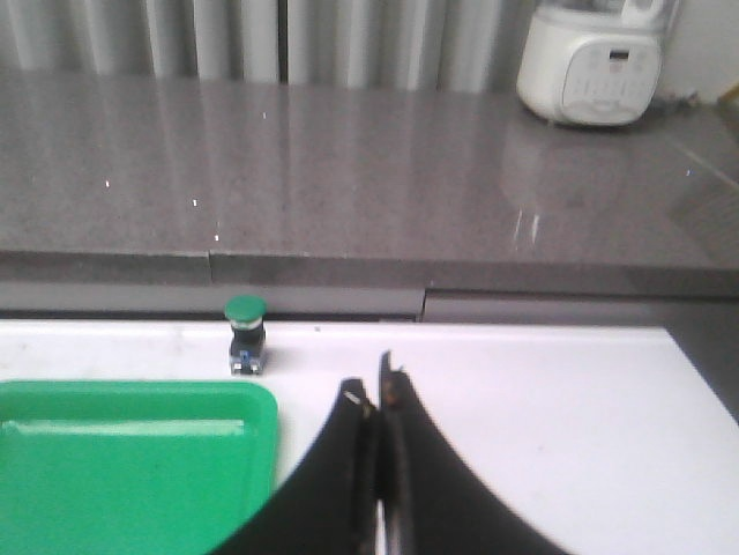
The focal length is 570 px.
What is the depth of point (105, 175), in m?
0.692
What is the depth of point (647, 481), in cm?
48.4
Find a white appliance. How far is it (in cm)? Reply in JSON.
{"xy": [591, 64], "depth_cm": 87.2}
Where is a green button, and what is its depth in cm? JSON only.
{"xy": [245, 306], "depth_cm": 52.8}
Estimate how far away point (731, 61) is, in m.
1.082
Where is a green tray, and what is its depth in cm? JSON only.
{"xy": [117, 467], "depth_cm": 46.1}
